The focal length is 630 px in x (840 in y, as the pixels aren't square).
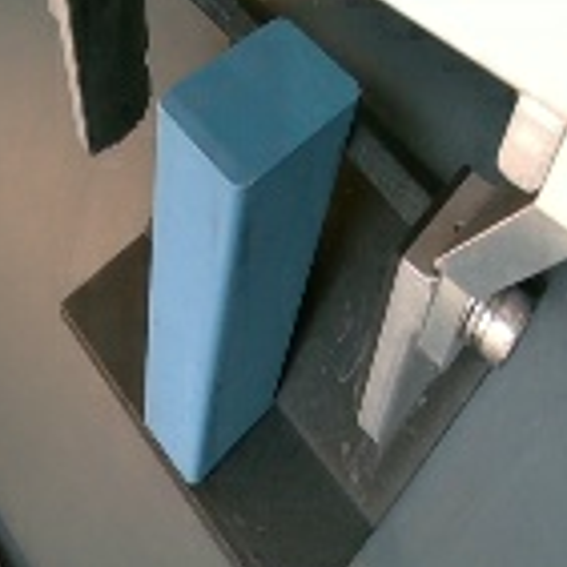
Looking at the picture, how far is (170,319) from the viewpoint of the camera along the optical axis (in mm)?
162

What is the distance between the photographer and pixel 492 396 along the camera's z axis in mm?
197

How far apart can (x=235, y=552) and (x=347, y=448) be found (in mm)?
45

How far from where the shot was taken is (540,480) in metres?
0.192

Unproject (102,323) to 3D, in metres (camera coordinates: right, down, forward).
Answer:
(-0.066, 0.011, 0.222)

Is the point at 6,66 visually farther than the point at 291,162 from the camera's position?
Yes

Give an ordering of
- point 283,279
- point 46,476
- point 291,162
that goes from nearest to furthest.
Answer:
point 291,162 → point 283,279 → point 46,476

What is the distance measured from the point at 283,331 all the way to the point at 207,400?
0.030 metres

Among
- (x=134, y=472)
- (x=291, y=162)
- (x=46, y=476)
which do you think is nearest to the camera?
(x=291, y=162)

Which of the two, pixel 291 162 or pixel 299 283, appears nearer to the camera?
pixel 291 162

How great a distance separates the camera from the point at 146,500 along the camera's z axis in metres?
0.253

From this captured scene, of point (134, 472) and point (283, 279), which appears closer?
point (283, 279)

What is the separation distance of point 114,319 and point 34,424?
8.9 centimetres

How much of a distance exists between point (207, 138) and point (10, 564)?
23.8cm

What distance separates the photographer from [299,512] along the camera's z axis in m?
0.204

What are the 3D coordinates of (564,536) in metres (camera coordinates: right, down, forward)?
(0.082, 0.056, 0.189)

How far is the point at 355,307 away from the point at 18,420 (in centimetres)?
17.4

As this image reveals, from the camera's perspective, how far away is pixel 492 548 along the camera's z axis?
0.648ft

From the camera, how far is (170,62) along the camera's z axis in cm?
24.3

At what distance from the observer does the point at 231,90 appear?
0.136m

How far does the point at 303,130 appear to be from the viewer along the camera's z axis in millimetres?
135

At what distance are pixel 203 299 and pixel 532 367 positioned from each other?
104mm

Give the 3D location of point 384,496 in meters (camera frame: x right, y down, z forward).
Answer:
(0.032, 0.052, 0.204)
